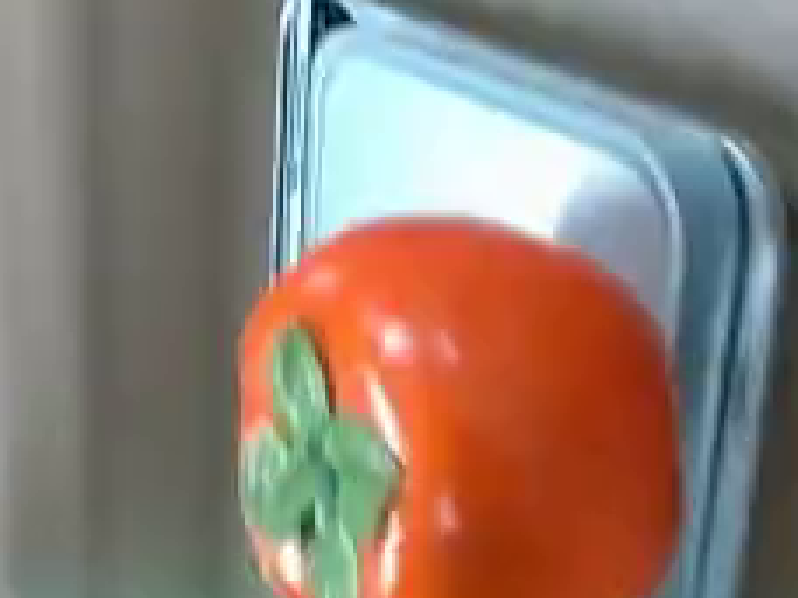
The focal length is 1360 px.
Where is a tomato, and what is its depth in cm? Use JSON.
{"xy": [460, 431], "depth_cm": 20.7}
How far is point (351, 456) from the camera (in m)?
0.214
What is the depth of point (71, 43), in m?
0.592
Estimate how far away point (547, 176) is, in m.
0.272
